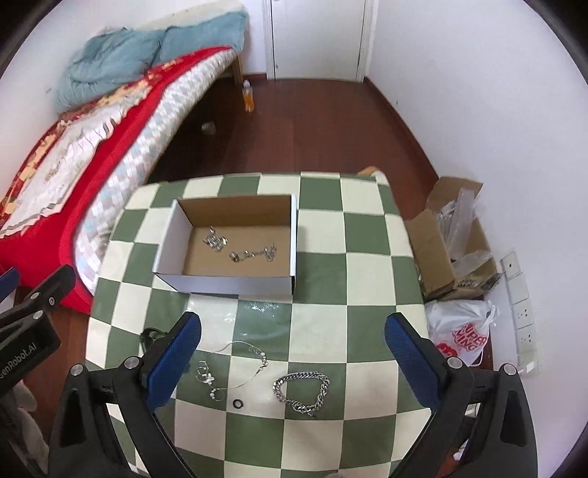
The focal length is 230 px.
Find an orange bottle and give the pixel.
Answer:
(249, 96)

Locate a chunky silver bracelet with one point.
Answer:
(301,391)

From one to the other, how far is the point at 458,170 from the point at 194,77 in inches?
51.32

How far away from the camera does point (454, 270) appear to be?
2.253 feet

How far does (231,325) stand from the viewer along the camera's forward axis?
0.288 meters

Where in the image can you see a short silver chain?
[254,254]

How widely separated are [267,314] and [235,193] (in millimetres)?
226

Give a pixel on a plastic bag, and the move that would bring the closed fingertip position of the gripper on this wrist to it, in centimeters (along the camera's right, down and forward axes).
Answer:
[459,331], offset (50.3, 20.9, 38.6)

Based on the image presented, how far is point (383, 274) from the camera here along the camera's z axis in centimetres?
32.2

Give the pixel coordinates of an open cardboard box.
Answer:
[171, 249]

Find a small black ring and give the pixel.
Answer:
(238, 404)

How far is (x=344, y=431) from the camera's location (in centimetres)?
21.7

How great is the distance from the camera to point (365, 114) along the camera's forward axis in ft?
4.455

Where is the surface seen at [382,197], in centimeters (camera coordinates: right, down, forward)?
(16.8, -9.8, 39.3)

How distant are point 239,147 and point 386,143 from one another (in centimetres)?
86.5

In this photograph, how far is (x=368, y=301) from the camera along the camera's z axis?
11.92 inches

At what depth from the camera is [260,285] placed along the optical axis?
0.270 meters

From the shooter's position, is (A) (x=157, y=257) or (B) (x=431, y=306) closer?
(A) (x=157, y=257)

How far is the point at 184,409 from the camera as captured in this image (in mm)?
227

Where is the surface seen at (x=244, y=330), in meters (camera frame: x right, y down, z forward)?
(-0.064, 0.107, 0.286)

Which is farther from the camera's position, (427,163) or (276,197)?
(427,163)

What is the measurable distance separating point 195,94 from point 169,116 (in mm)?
254

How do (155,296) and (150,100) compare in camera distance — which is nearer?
(155,296)
